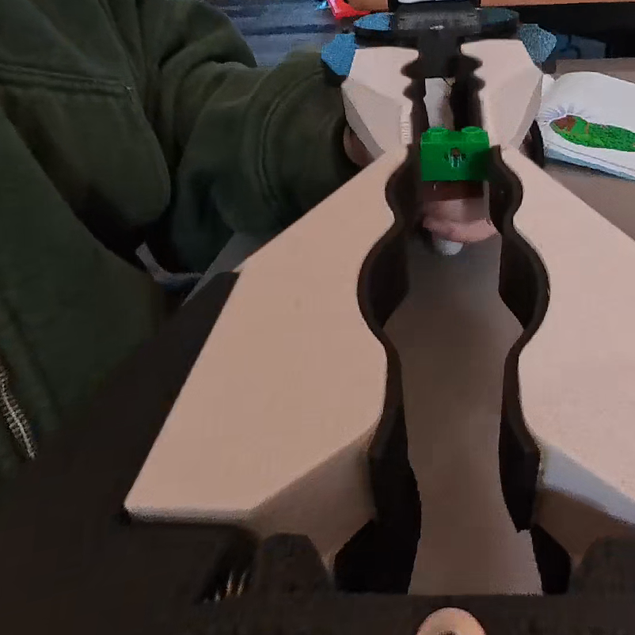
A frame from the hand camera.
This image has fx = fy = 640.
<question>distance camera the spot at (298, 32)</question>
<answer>The spot at (298, 32) is at a depth of 2.903m.</answer>
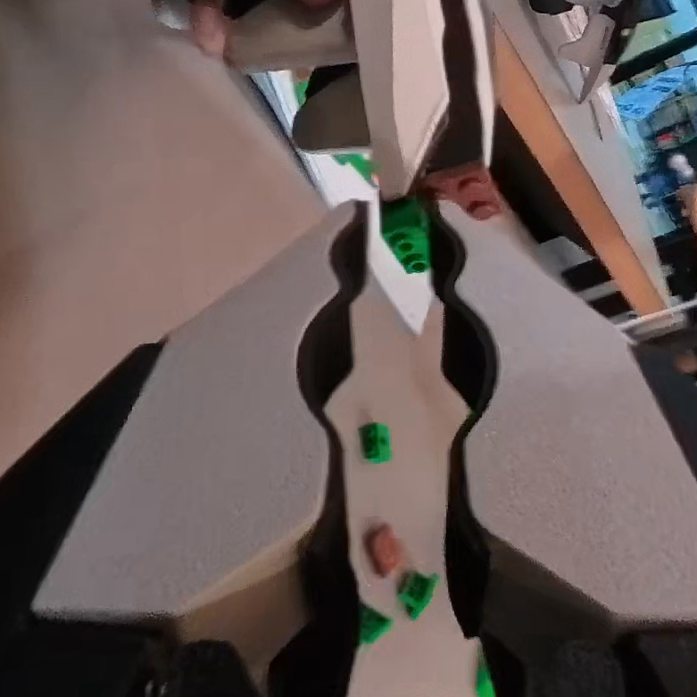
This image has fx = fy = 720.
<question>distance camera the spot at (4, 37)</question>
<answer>The spot at (4, 37) is at a depth of 0.229m.</answer>
